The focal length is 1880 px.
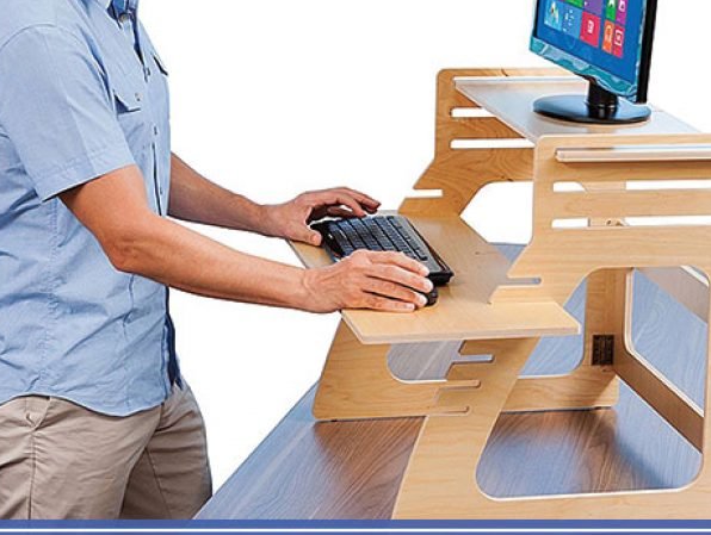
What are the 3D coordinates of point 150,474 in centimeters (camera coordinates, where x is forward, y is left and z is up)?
(360, 39, -39)

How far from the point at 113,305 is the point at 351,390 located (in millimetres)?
582

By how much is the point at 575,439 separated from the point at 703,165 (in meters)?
0.71

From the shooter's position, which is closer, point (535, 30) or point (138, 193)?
point (138, 193)

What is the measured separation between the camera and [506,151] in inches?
150

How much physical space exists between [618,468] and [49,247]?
1.09 m

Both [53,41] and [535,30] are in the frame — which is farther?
[535,30]

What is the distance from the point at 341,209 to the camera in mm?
3715

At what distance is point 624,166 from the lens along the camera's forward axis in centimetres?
308

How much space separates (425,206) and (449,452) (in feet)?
2.58

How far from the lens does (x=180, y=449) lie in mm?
3613

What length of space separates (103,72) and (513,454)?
1027 mm

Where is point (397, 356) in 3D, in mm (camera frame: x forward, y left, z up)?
(3911, -88, -185)

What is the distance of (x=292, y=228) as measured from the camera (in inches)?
144

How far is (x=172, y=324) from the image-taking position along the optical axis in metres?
3.53

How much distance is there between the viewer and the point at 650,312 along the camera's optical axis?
14.1 ft

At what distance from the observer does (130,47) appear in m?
3.36

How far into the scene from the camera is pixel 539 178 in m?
3.05

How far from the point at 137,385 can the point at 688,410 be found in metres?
0.98

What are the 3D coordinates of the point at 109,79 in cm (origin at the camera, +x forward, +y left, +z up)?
(324, 42, 32)
